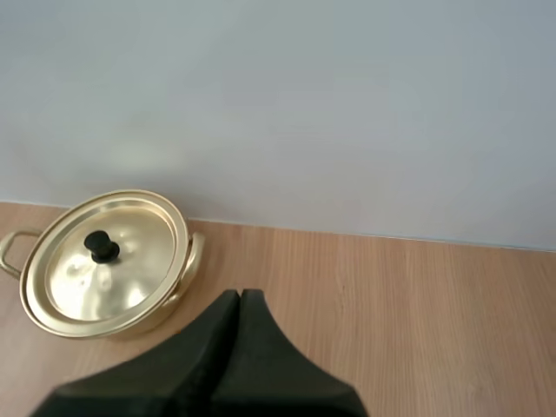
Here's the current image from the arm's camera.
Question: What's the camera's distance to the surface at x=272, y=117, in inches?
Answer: 12.0in

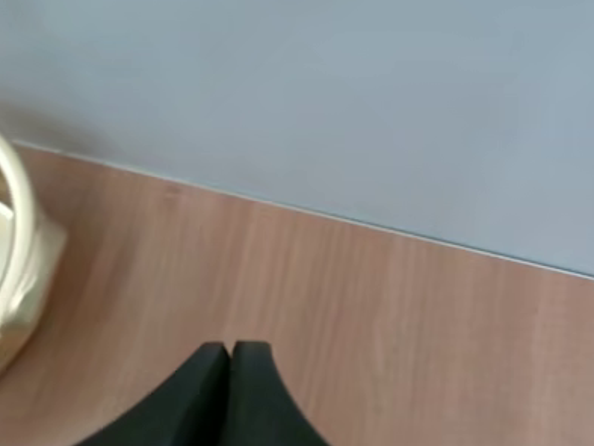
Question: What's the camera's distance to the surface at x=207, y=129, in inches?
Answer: 11.3in

